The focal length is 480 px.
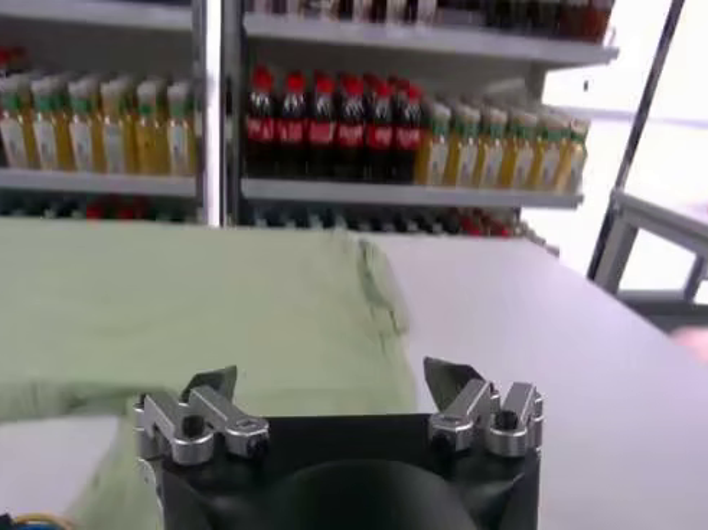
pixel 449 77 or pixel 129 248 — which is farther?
pixel 449 77

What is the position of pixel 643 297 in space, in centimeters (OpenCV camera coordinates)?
(117.0, 13.2, 200.3)

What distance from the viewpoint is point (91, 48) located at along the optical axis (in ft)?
2.97

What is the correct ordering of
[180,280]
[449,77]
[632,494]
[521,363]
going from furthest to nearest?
[449,77]
[180,280]
[521,363]
[632,494]

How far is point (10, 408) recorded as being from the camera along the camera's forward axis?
9.97 inches

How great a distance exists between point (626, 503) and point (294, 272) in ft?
0.91

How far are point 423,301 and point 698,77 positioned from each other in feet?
7.21

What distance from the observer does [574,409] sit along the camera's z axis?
302 mm

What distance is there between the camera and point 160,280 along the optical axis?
38.3cm

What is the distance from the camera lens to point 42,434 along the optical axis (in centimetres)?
24.1

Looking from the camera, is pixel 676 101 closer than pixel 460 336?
No

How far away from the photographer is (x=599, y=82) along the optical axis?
1.80 meters

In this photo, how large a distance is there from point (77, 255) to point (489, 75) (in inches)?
38.25

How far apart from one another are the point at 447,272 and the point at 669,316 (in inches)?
70.79

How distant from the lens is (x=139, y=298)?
14.09 inches

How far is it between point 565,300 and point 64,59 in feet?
3.25

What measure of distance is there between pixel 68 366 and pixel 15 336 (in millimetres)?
55

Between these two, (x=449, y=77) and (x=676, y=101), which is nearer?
(x=449, y=77)

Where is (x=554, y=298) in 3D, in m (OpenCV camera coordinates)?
(0.173, 0.029, 0.425)

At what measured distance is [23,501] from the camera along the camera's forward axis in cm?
20.7

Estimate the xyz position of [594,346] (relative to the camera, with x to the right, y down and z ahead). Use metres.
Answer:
(0.178, 0.061, 0.366)

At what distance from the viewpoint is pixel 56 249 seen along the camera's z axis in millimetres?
410

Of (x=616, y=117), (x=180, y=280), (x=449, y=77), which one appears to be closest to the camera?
(x=180, y=280)
